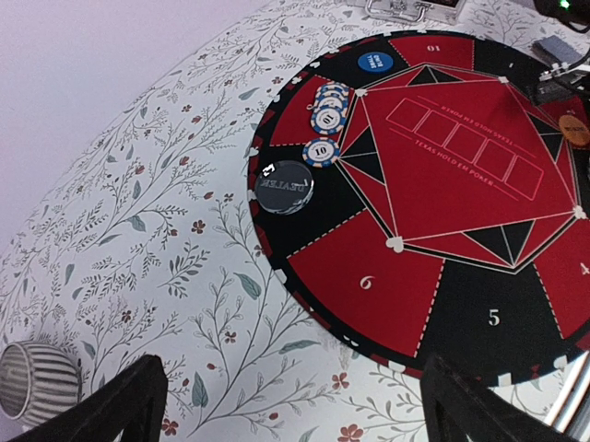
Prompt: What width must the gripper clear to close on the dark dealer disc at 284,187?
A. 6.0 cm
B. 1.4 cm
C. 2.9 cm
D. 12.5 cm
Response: A

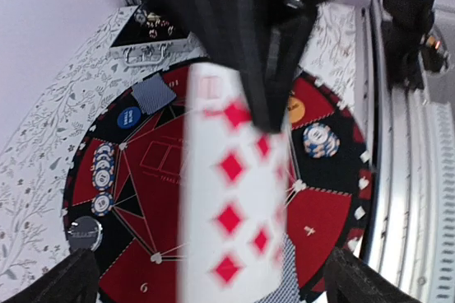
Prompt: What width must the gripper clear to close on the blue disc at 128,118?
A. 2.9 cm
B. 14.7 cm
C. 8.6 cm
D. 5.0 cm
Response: D

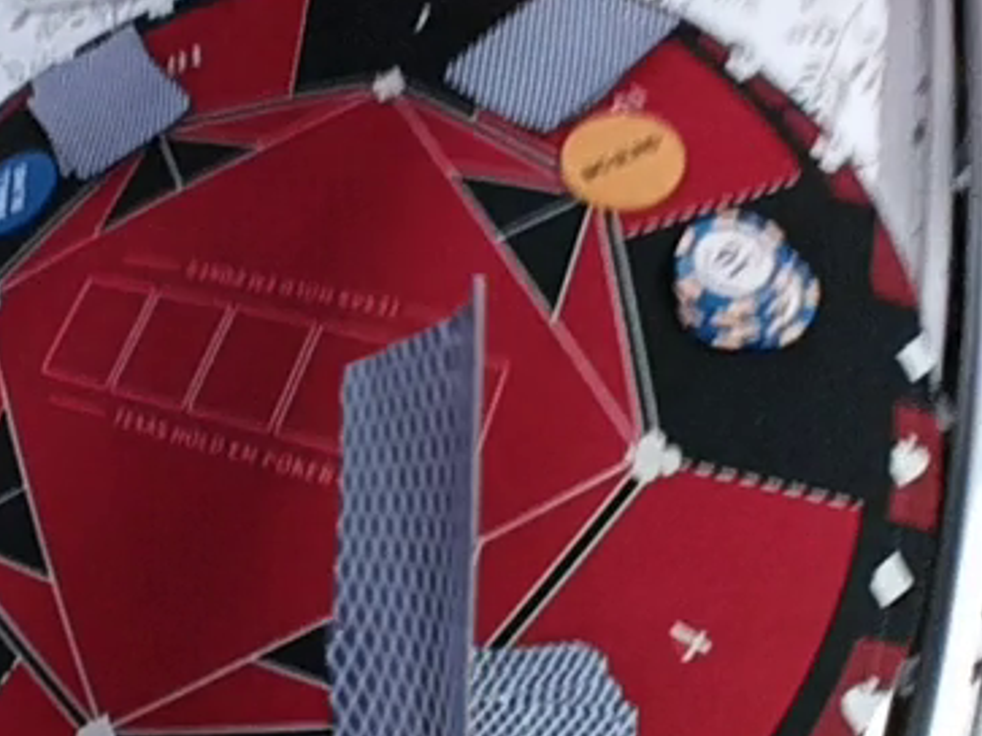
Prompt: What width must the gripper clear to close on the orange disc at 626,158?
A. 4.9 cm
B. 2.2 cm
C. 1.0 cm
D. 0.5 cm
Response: A

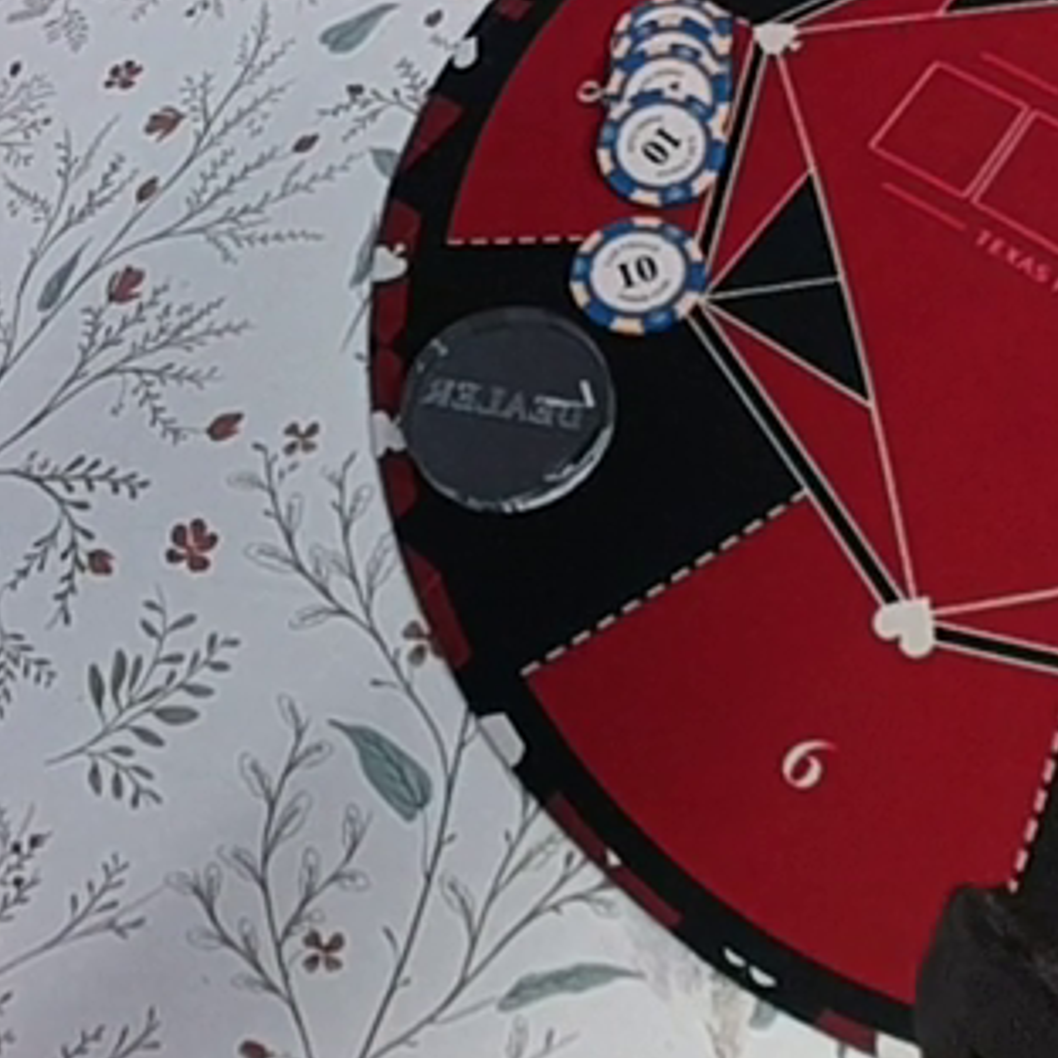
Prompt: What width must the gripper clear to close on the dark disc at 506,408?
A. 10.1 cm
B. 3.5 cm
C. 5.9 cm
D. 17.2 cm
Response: C

